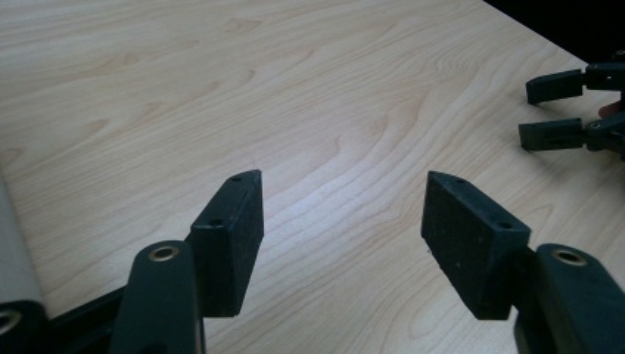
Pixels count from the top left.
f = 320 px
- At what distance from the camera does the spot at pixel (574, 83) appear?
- Looks like 274 millimeters.
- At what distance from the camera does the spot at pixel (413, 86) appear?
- Looks like 290 millimeters.
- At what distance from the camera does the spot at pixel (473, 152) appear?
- Looks like 254 millimeters.
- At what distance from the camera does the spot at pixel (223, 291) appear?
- Looks like 76 millimeters.
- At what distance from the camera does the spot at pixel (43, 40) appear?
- Looks like 254 millimeters.
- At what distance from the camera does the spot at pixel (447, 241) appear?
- Looks like 88 millimeters.
